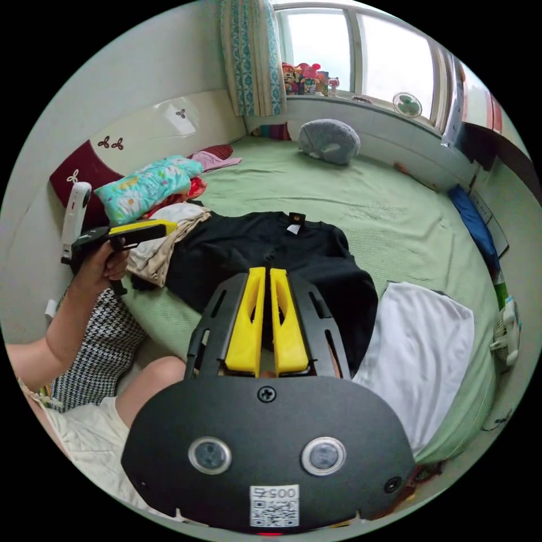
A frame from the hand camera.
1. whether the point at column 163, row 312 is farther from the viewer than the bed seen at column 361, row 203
No.
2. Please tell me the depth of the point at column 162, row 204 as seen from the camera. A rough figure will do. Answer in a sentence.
The scene depth at the point at column 162, row 204 is 0.68 metres.
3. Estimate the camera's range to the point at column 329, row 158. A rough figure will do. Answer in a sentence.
The point at column 329, row 158 has a depth from the camera of 0.91 metres.
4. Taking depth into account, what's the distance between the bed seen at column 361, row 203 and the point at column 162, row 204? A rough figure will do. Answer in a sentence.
The vector from the bed seen at column 361, row 203 to the point at column 162, row 204 has a length of 1.03 metres.
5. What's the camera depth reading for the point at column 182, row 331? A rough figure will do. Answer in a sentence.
Looking through the camera, the point at column 182, row 331 is about 0.41 metres away.
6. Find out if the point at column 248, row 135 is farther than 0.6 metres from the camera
Yes.
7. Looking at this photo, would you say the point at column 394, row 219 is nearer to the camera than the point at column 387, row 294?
No.
